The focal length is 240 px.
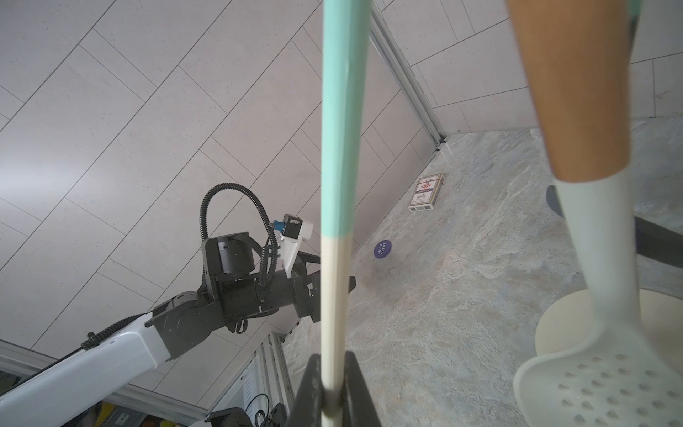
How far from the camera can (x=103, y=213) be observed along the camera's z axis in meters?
0.512

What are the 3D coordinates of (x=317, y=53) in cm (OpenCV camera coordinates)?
(-3.1, -38.9, 57.7)

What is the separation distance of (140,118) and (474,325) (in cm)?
71.3

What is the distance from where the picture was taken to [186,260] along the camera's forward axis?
1.939 ft

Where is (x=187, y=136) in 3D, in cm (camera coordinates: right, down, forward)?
(-31.7, -18.6, 53.2)

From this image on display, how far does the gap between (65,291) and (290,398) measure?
0.535 metres

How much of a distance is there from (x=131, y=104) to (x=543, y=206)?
0.780 meters

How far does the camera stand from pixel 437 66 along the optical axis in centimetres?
55.5

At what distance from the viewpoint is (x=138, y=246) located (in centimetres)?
54.8

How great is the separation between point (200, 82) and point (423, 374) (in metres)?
0.671

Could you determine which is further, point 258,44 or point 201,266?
point 201,266

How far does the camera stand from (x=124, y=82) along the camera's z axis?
476mm

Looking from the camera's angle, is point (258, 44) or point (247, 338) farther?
point (247, 338)

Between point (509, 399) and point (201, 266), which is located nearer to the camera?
point (509, 399)

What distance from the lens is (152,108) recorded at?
50.0 cm

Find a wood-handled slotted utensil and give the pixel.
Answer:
(576, 93)

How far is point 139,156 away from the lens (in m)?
0.511

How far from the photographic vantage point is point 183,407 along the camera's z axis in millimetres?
672
